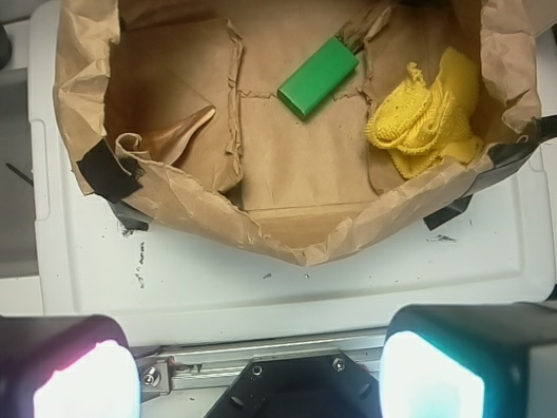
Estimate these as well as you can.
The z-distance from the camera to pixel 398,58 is 27.6 cm.
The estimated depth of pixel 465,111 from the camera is 24.4 cm.
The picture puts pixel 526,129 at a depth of 15.8 cm.
